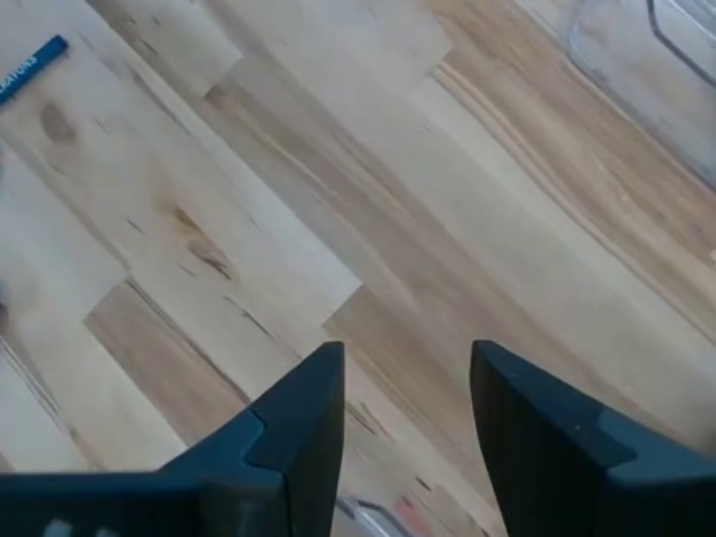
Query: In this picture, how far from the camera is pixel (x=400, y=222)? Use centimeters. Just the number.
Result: 28.6
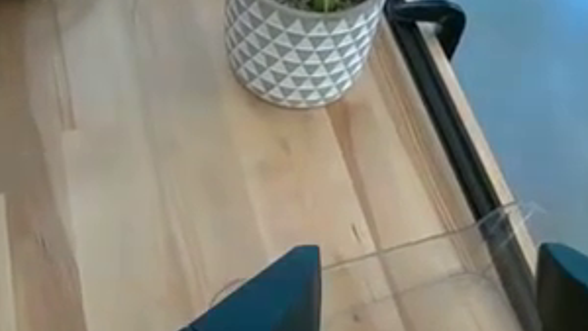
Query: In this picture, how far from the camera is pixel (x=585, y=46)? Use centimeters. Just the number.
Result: 212.0
